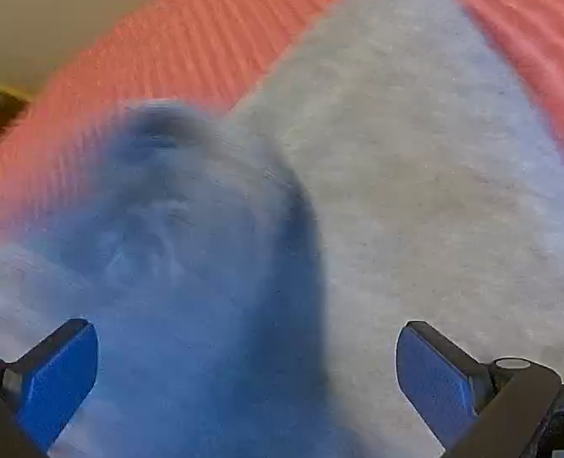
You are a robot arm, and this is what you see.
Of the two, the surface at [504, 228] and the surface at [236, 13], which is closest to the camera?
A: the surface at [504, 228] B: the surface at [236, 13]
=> A
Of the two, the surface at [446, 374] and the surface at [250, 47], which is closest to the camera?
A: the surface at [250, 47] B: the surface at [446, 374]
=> B
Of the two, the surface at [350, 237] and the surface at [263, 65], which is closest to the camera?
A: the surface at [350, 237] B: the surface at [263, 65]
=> A
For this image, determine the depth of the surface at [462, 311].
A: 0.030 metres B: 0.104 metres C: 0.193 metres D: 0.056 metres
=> C
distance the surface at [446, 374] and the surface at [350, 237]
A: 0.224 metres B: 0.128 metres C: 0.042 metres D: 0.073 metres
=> B
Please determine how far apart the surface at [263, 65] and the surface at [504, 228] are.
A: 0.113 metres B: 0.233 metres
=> B
